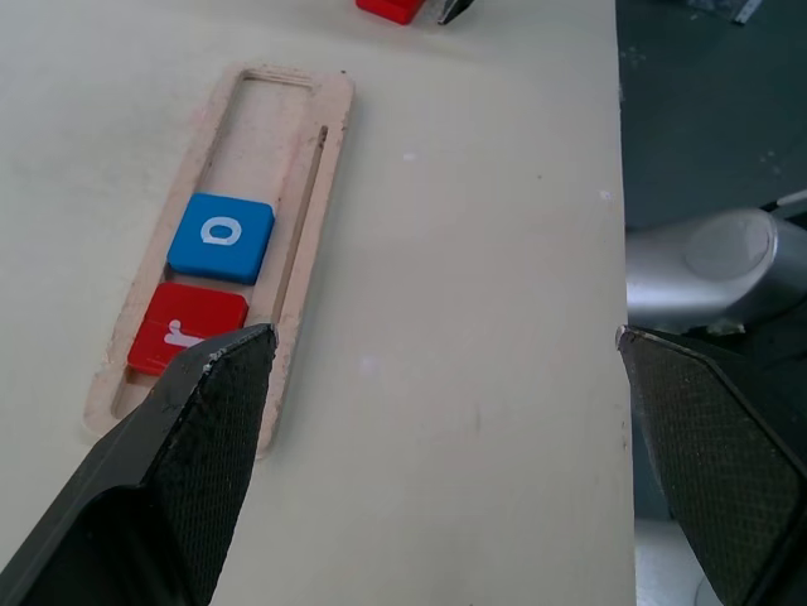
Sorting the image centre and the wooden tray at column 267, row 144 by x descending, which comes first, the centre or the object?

the centre

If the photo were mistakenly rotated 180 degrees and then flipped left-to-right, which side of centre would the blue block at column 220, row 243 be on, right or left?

left

